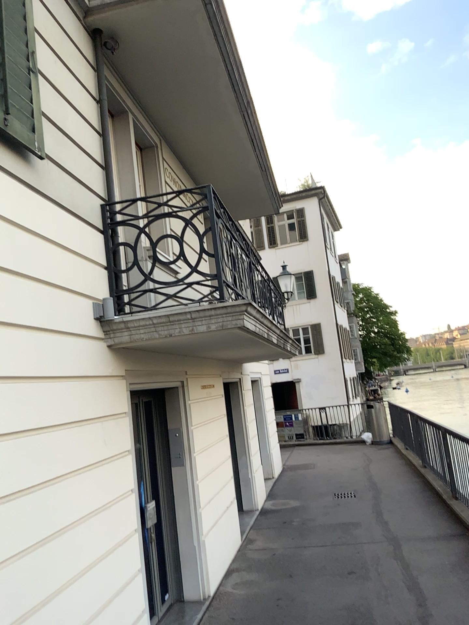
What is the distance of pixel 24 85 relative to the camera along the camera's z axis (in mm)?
2781

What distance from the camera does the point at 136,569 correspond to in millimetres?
3703

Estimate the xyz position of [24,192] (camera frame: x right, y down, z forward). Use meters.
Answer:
(-1.17, -0.65, 2.89)

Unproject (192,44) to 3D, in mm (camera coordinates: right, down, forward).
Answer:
(-368, -2314, 4520)

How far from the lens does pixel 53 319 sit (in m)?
3.02

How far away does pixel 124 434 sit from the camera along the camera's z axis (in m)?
3.76

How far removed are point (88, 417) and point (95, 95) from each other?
2551 millimetres

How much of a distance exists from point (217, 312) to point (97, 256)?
0.99m

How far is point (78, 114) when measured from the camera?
147 inches

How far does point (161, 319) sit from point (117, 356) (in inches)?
21.8

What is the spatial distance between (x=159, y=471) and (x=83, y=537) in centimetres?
198

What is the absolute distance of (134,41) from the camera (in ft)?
14.8

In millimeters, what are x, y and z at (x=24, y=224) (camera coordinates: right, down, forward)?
(-1154, -471, 2850)

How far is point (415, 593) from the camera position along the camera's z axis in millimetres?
4723

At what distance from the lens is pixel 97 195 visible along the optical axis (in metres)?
3.98

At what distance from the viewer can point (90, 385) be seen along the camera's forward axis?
11.0 ft
